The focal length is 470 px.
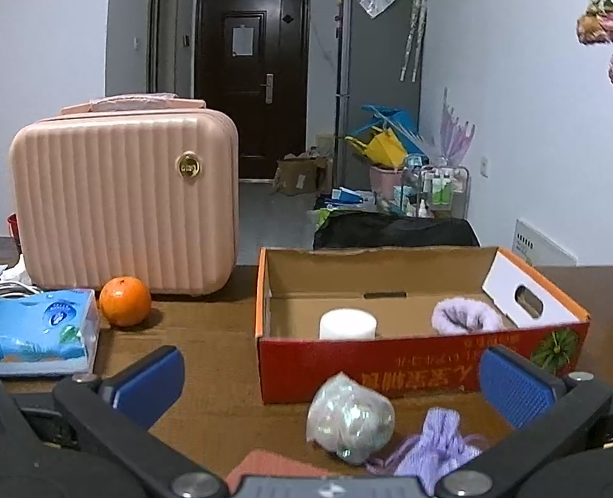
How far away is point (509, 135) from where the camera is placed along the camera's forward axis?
64.70 inches

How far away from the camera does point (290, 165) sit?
4302 millimetres

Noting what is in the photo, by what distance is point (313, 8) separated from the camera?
167.74 inches

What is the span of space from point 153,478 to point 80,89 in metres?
2.886

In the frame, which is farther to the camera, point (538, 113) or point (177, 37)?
point (177, 37)

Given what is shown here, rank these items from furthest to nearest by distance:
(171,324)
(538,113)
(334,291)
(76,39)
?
(76,39) → (538,113) → (334,291) → (171,324)

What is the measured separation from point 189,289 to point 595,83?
1173 millimetres

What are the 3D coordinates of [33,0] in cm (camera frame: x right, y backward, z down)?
(-171.4, -220.7, -150.4)

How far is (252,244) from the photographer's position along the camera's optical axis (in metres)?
3.130

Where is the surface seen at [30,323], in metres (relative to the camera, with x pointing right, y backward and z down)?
(-0.276, -0.401, 0.075)

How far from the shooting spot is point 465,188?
6.834 feet

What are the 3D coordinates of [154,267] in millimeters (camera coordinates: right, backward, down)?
(-191, -564, 24)

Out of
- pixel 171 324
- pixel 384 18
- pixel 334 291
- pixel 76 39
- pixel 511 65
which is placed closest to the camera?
pixel 171 324

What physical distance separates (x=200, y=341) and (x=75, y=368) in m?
0.144

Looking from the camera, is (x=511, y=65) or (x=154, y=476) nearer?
(x=154, y=476)

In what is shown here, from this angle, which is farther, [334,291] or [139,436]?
[334,291]

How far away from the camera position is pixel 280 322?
0.542 m

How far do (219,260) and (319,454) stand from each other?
29.6 centimetres

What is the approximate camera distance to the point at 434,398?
0.405 m

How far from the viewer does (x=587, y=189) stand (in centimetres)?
114.3

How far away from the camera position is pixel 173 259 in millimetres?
560

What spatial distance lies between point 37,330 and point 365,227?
108.4 cm

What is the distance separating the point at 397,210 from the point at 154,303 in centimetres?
208.1
